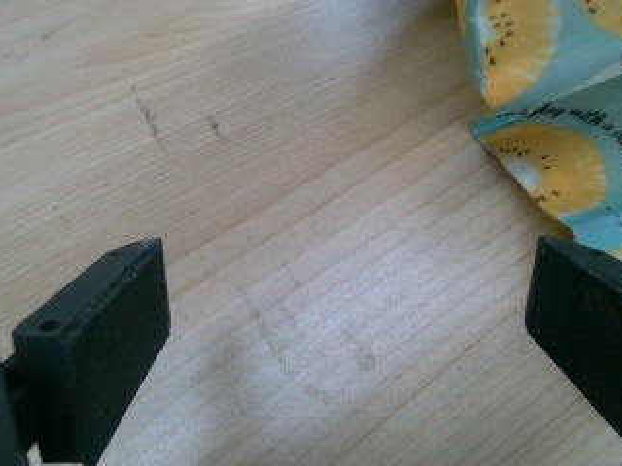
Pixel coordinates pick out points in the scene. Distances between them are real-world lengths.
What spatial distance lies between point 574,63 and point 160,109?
14.4cm

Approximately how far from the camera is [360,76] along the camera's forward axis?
16.8cm

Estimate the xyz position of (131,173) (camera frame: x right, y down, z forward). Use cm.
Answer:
(-6.6, -2.2, 15.3)

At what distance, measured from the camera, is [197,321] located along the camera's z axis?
0.420ft

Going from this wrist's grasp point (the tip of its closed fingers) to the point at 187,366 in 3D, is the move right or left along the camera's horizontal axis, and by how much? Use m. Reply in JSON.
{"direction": "left", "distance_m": 0.043}

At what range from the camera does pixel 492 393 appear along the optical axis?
0.116 metres

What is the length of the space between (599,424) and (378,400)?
58 mm

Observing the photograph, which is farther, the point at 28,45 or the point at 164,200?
the point at 28,45

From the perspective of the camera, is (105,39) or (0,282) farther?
(105,39)

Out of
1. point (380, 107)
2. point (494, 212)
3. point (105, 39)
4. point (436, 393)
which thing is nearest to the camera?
point (436, 393)

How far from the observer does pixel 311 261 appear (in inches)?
5.32

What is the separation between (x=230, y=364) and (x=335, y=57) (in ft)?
0.415

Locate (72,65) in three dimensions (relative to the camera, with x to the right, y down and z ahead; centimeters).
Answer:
(-10.3, -7.3, 17.9)

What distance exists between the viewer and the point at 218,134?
0.521 ft

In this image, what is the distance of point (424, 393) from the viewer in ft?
0.383

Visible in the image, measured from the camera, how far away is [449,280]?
0.429 ft

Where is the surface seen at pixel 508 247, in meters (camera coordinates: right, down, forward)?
(0.062, 0.005, 0.134)

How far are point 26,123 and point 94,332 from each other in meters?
0.142

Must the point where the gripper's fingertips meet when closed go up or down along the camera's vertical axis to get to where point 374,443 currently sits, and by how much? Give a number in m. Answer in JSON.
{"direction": "down", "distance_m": 0.048}

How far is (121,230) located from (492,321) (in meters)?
0.123

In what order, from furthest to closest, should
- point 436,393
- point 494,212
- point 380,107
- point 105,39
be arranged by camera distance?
1. point 105,39
2. point 380,107
3. point 494,212
4. point 436,393

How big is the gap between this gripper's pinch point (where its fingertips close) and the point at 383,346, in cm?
3.0

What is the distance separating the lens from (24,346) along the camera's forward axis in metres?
0.059

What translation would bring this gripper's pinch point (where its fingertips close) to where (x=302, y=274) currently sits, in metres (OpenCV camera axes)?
(-0.010, 0.006, 0.020)

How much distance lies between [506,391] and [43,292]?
0.143 m

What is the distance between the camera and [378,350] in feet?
0.401

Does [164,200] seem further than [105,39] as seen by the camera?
No
